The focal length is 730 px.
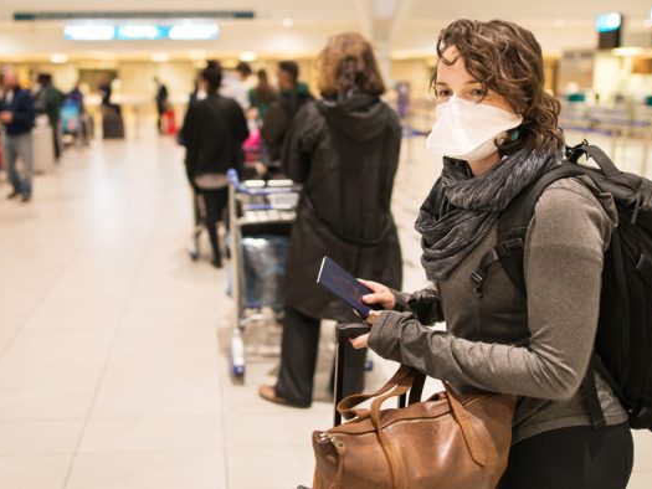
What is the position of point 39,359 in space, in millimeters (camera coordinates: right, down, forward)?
(-1699, 680, 4295)

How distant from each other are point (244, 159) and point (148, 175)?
7019 mm

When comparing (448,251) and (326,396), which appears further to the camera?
(326,396)

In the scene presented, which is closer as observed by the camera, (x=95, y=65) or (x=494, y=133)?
(x=494, y=133)

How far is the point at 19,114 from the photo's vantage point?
9.49m

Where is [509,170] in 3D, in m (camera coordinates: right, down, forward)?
(0.33, -0.13, 1.30)

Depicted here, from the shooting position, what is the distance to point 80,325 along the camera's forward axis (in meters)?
4.90

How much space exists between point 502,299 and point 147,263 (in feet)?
18.4

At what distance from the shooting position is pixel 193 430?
3430 mm

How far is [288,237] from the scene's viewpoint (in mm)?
4327

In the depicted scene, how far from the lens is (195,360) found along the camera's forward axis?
431 cm

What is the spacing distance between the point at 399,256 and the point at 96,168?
37.2 ft

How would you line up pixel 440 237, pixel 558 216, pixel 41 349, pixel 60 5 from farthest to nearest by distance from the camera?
pixel 60 5 → pixel 41 349 → pixel 440 237 → pixel 558 216

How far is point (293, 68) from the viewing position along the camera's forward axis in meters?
6.40

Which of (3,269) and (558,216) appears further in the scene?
(3,269)

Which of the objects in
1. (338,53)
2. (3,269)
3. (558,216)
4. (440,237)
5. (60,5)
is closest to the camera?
(558,216)

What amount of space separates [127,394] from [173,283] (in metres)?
2.18

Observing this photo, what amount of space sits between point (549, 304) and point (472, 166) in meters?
0.35

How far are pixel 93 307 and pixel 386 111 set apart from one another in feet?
9.63

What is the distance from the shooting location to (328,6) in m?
22.7

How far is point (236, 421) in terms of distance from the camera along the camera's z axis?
352 cm

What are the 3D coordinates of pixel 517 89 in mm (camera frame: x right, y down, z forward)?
(344, -278, 1311)

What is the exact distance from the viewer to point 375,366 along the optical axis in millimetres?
4267
